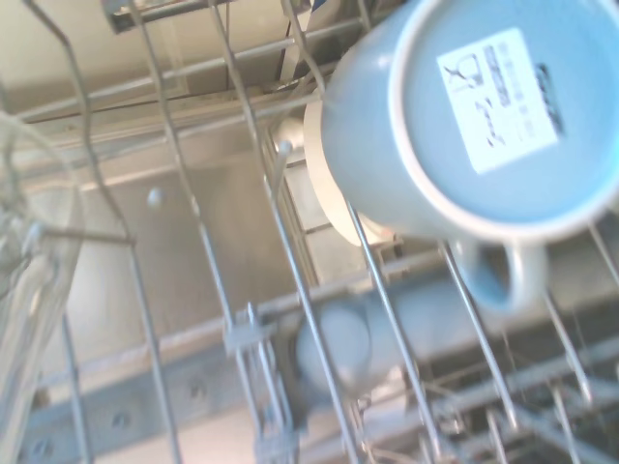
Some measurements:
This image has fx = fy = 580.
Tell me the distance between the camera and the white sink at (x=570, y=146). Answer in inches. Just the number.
not visible
